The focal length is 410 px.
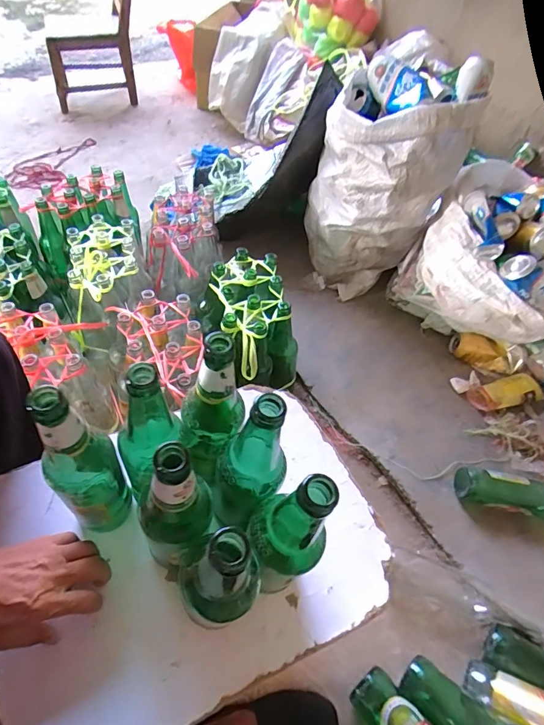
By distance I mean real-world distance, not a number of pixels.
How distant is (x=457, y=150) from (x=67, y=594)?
1010mm

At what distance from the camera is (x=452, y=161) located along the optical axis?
35.71 inches

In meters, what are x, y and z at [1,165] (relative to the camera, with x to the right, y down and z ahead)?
(-0.917, -0.664, 1.285)

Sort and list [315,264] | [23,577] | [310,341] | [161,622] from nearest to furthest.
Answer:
[23,577]
[161,622]
[310,341]
[315,264]

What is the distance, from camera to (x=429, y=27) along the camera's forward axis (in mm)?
1392

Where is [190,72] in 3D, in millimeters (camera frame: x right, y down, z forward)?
(-388, -1342, 1872)

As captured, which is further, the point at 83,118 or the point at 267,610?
the point at 83,118

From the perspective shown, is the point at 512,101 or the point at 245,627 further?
the point at 512,101

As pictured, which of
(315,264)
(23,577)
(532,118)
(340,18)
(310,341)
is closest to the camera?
(23,577)

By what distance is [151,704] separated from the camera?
388 mm

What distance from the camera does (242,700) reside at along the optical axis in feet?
1.97

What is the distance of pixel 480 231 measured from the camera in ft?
3.23

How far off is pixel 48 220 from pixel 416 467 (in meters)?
0.97

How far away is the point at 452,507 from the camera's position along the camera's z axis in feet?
2.67

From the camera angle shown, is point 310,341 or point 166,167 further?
point 166,167

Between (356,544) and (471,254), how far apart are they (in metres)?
0.71

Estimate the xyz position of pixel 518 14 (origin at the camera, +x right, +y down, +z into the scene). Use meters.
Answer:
(0.674, -0.967, 1.240)

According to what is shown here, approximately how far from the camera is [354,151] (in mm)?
907

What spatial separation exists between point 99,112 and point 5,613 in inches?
69.08

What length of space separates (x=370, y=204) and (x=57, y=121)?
4.361 ft

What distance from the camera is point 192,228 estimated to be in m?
0.89

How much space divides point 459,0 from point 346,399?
1.28m

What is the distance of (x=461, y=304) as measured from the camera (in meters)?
0.98
